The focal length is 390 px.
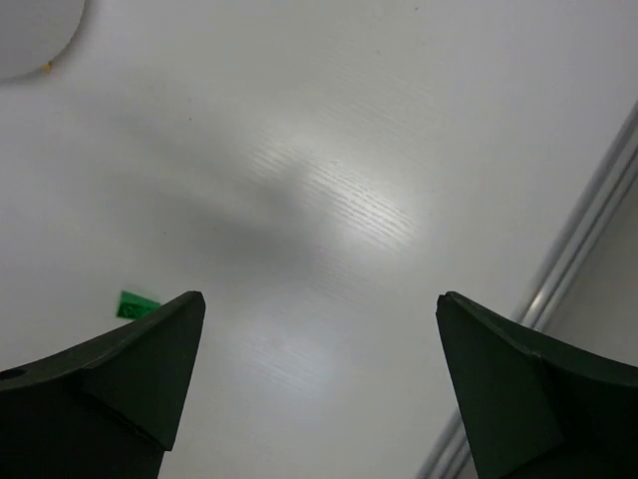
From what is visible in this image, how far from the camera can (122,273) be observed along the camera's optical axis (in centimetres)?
32.4

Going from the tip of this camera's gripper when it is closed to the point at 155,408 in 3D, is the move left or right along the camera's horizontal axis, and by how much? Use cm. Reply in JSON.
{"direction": "left", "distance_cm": 4.4}

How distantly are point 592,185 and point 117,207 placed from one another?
1.338ft

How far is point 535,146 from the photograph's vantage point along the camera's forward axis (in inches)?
13.21

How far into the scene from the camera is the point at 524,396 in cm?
8.6

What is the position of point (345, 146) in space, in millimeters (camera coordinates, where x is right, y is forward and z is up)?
(16, 323, 81)

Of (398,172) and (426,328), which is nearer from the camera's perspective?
(398,172)

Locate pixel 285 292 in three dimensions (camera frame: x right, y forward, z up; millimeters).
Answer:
(-35, 339, -42)

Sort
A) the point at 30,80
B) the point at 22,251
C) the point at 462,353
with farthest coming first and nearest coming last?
the point at 22,251 > the point at 30,80 > the point at 462,353

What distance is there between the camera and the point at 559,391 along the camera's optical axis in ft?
0.24

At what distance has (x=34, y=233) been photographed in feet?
1.02

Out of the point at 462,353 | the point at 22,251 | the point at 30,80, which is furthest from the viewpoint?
the point at 22,251

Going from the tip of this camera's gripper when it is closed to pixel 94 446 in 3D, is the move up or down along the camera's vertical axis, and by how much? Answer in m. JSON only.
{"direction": "down", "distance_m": 0.020}

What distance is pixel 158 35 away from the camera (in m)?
0.30

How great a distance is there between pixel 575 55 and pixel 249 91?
0.894ft

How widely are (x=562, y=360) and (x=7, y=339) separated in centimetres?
40.3

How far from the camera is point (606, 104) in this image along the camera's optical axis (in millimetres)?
334

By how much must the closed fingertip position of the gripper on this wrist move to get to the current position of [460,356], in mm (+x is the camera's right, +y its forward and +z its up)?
(46, -22, -15)

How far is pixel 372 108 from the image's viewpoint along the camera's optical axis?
31.9 centimetres

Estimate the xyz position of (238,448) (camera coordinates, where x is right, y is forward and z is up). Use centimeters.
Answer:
(-8.1, 36.0, -18.9)

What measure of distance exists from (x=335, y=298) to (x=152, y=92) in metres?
0.22

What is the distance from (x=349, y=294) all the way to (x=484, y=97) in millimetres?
202

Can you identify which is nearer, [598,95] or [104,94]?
[104,94]

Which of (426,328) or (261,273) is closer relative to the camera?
(261,273)

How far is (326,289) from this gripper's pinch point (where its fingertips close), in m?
0.19

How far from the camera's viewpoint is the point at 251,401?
35.3 centimetres
